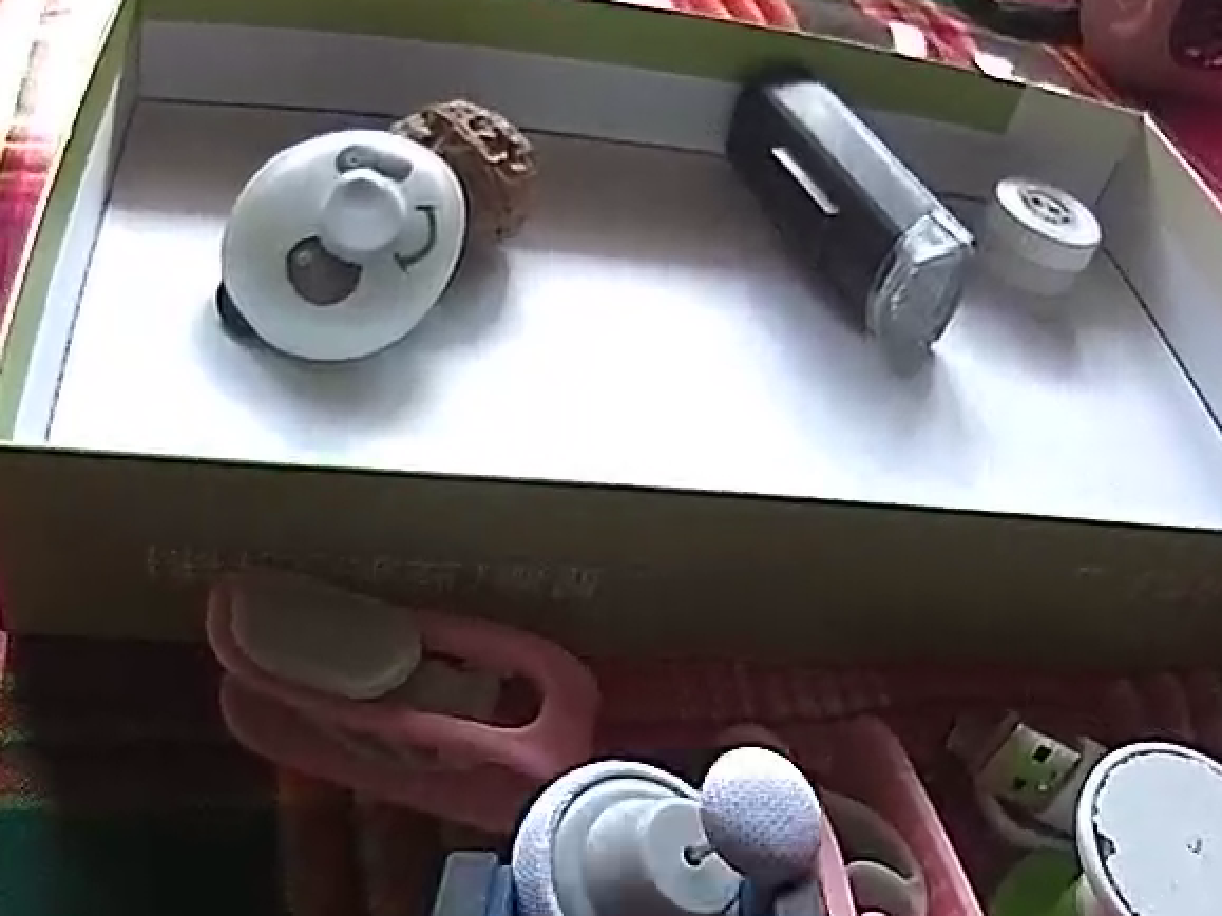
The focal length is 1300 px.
Question: If the white cap seen at (1045, 224) were pulled directly toward the white panda-face disc, would it move to the right or left in the image?
Answer: left

Question: If a tool must reach the white cap seen at (1045, 224) from the side not facing the black lamp, is that left or right, from the camera's view?
Answer: right

Question: Would the black lamp mostly fit inside a crop of the image's left half?
Answer: no

